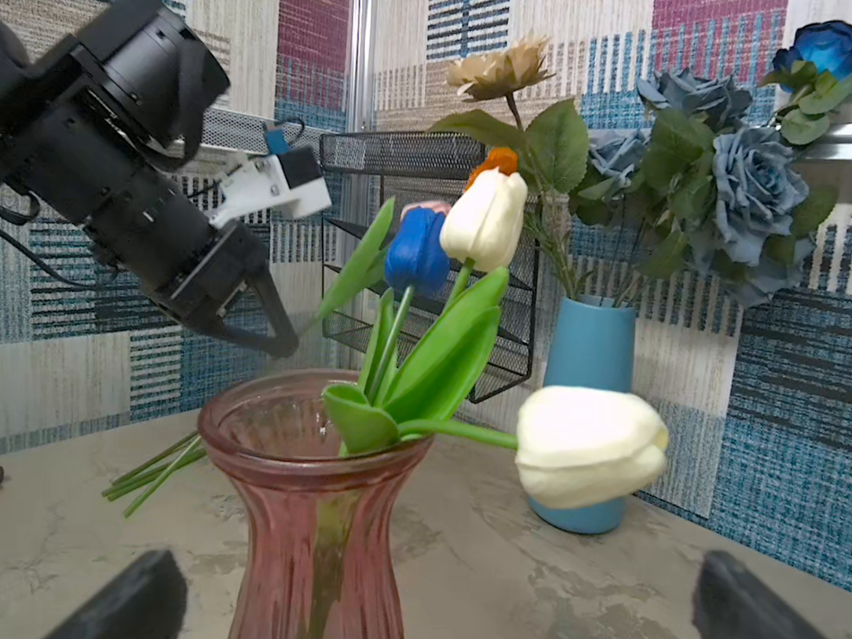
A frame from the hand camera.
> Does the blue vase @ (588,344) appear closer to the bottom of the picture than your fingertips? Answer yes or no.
no
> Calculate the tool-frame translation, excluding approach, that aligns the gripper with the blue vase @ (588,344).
15.1 centimetres to the right / 18.9 centimetres down
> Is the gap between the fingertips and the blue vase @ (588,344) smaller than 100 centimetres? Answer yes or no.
yes
